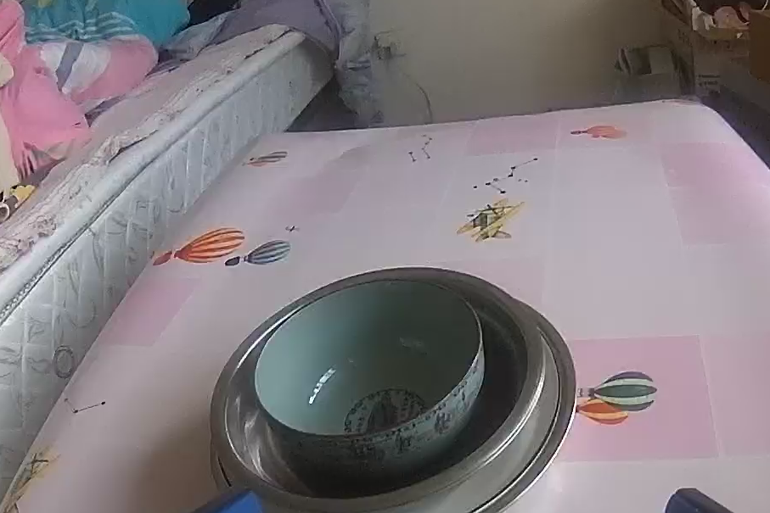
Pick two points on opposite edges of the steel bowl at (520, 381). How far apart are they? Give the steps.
True size: about 17.0 cm
Edge pixels: (212, 426), (546, 354)
Size in the image = sqrt((546 - 212)^2 + (426 - 354)^2) = 342 px
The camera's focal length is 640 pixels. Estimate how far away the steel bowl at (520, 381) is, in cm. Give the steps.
Depth = focal length * true size / size in the image = 640 * 17.0 / 342 = 31.8 cm
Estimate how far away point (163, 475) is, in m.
0.363
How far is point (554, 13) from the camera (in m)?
1.779
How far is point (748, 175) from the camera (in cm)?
53.0
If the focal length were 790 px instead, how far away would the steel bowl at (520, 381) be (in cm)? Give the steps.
Depth = focal length * true size / size in the image = 790 * 17.0 / 342 = 39.3 cm
